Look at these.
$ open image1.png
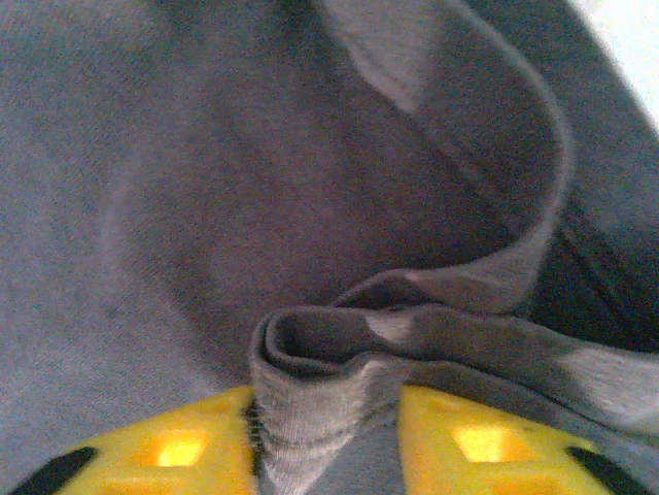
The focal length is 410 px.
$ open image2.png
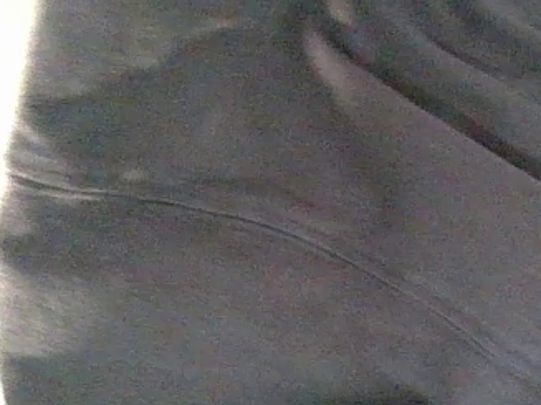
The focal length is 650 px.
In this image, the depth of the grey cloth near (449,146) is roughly 8.4 inches.
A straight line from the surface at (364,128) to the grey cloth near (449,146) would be 1.2 inches long.
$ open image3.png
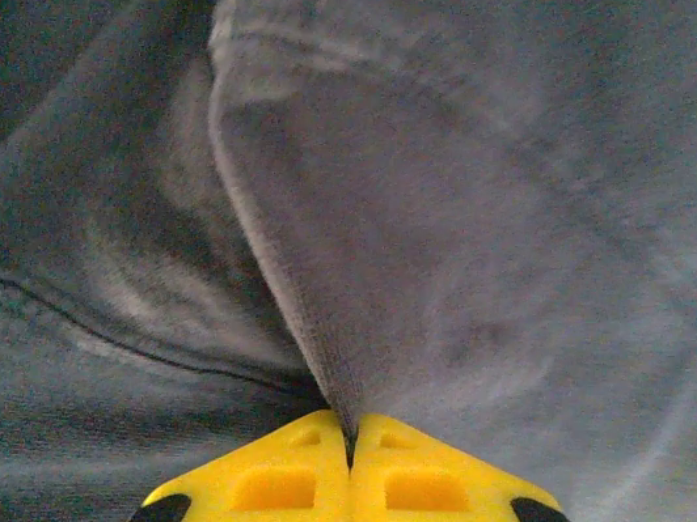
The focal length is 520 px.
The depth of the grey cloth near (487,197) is 5.2 inches.
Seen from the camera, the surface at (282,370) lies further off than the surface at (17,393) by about 0.8 inches.
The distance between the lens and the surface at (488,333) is 5.6 inches.
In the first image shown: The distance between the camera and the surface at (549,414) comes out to 3.1 inches.
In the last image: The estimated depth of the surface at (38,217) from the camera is 3.8 inches.
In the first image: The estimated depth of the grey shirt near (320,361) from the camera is 3.4 inches.
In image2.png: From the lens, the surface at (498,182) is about 8.5 inches away.
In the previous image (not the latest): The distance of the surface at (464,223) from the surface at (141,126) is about 4.3 inches.
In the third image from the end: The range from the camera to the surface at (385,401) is 3.5 inches.
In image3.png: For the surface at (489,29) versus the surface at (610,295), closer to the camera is the surface at (489,29).
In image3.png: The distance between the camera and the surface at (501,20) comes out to 4.8 inches.
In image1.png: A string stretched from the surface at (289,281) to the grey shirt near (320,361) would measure 0.8 inches.
